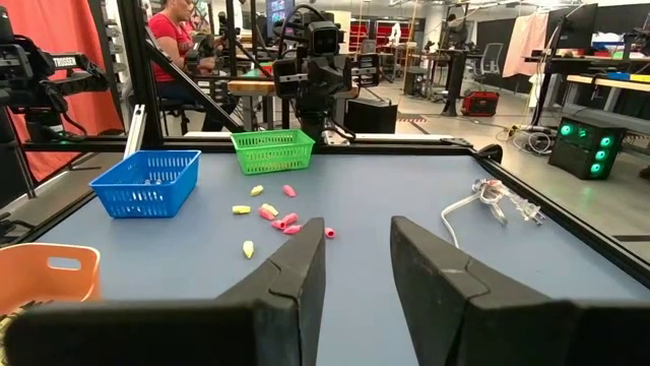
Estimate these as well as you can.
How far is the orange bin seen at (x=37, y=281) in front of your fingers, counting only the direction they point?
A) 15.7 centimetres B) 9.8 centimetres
A
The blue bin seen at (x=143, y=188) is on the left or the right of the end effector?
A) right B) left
B
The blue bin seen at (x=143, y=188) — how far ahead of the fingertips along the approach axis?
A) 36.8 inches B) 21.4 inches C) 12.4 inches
C
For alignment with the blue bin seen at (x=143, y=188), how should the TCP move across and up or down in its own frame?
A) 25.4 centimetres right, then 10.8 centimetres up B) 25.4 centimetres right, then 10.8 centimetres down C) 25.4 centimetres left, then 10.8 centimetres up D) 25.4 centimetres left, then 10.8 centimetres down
D
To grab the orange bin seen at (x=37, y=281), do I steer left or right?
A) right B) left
B
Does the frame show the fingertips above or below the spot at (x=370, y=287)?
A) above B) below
A
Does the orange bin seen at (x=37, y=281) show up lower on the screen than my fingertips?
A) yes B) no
A
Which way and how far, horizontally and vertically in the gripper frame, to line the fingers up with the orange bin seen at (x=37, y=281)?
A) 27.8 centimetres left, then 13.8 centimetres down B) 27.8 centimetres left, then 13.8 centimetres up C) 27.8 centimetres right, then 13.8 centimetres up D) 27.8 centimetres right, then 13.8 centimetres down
A
